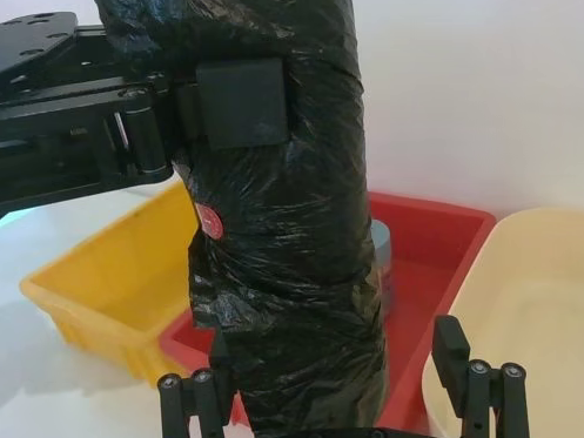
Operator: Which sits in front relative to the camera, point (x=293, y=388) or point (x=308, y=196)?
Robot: point (x=308, y=196)
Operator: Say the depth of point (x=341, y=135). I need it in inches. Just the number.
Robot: 4.2
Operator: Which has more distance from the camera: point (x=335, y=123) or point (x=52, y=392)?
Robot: point (x=52, y=392)
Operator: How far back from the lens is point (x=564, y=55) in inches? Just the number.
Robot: 12.9
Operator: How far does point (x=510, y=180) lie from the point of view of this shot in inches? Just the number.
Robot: 15.6
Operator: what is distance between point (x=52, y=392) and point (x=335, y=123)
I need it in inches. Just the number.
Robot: 16.0
